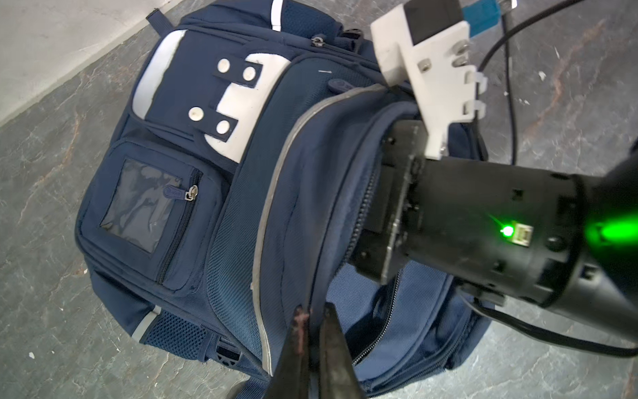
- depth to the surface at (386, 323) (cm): 16.7
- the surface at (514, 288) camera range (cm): 9.6
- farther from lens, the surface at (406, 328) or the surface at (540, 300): surface at (406, 328)
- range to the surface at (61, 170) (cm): 33.9
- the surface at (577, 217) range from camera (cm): 8.6
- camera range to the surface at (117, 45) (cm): 34.6
